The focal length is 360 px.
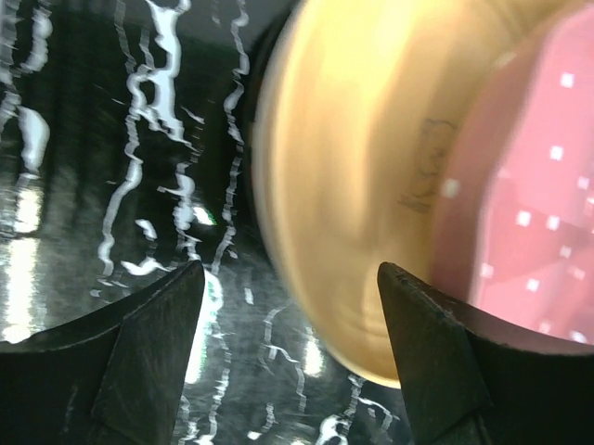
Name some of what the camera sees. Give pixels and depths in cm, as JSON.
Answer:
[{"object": "yellow plate", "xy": [371, 167], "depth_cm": 16.0}]

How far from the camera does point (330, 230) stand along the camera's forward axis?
153 millimetres

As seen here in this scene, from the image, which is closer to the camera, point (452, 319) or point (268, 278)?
point (452, 319)

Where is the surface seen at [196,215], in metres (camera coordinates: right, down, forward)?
(-0.055, -0.006, 0.195)

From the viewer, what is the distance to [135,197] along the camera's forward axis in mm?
182

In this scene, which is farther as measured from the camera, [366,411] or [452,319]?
[366,411]

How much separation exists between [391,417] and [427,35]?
0.259 meters

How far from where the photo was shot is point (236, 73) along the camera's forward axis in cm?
19.1

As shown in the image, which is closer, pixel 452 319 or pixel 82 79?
pixel 452 319

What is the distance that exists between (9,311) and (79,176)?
72 millimetres

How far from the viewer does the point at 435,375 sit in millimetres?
93

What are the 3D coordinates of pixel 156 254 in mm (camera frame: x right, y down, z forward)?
(-75, 15, 191)

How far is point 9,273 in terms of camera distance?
0.549ft

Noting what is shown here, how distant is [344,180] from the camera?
0.154m

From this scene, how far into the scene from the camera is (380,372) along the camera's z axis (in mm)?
153

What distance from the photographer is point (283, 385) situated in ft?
0.768

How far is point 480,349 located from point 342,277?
0.090 meters

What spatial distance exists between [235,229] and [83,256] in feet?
0.253
